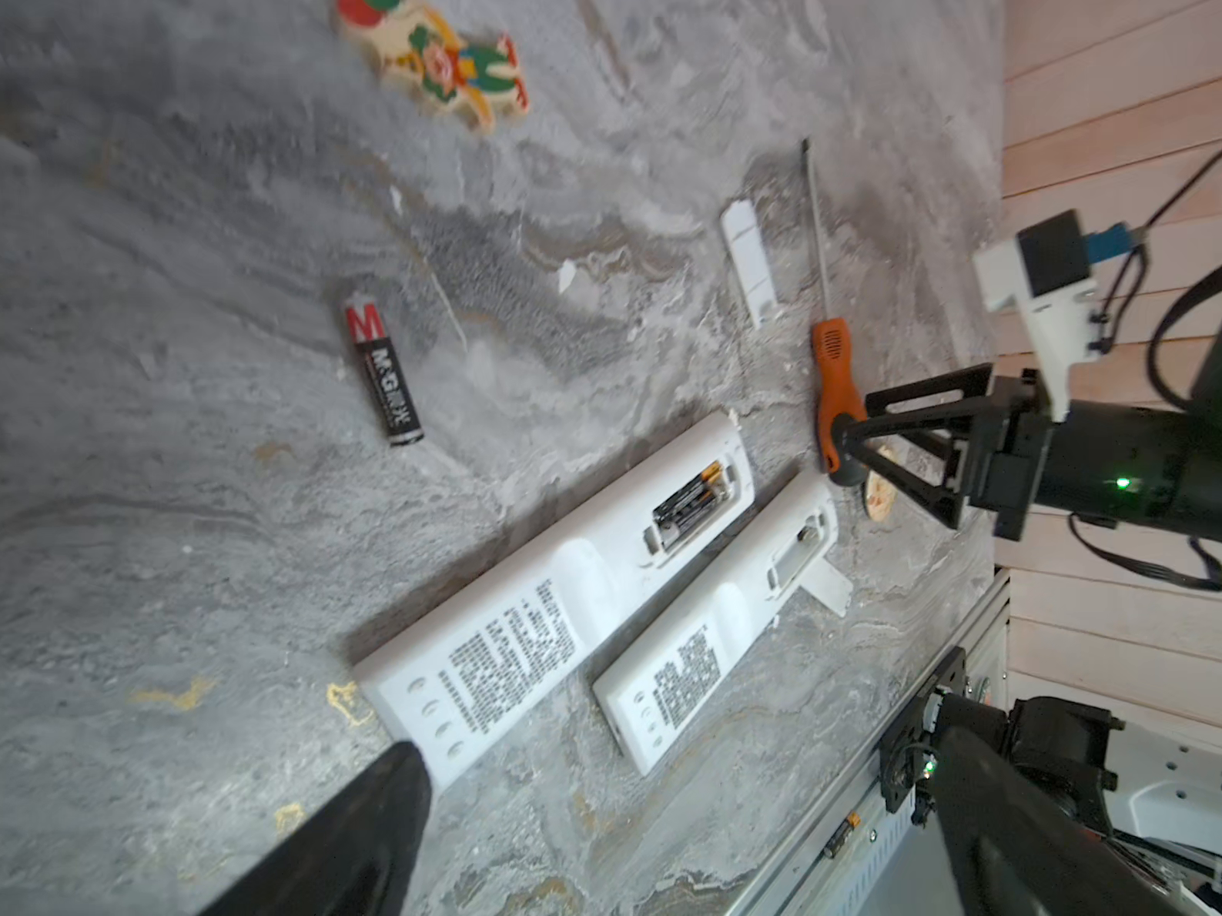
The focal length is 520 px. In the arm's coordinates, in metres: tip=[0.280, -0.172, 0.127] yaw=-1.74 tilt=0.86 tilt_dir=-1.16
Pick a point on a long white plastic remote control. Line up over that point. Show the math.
Long white plastic remote control: pixel (460, 673)
Where the gripper would land: (451, 630)
Offset right in the image ≈ 0.002 m
Offset up in the image ≈ -0.014 m
Image right, in the arm's axes = (cos(yaw), sin(yaw)) = (cos(-1.74), sin(-1.74)) = (-0.168, -0.986)
Image up, in the arm's axes = (-sin(yaw), cos(yaw)) = (0.986, -0.168)
Move = offset right * image right + offset up * image up = 0.002 * (-0.168, -0.986) + (-0.014) * (0.986, -0.168) = (-0.014, 0.000) m
New position = tip + move = (0.280, -0.172) + (-0.014, 0.000) = (0.266, -0.172) m
Length of the move = sqrt((-0.014)^2 + 0.000^2) = 0.014 m
Lined up to begin with (within 0.02 m)? 0.014 < 0.02, so yes
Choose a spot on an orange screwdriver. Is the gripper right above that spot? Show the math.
Orange screwdriver: pixel (841, 404)
Where the gripper would land: (451, 630)
Offset right in the image ≈ 0.242 m
Offset up in the image ≈ 0.080 m
Image right, in the arm's axes = (cos(yaw), sin(yaw)) = (cos(-1.74), sin(-1.74)) = (-0.168, -0.986)
Image up, in the arm's axes = (-sin(yaw), cos(yaw)) = (0.986, -0.168)
Move = offset right * image right + offset up * image up = 0.242 * (-0.168, -0.986) + 0.080 * (0.986, -0.168) = (0.038, -0.252) m
New position = tip + move = (0.280, -0.172) + (0.038, -0.252) = (0.318, -0.424) m
Length of the move = sqrt(0.038^2 + (-0.252)^2) = 0.255 m
Lined up (within 0.02 m)? 0.255 >= 0.02, so no
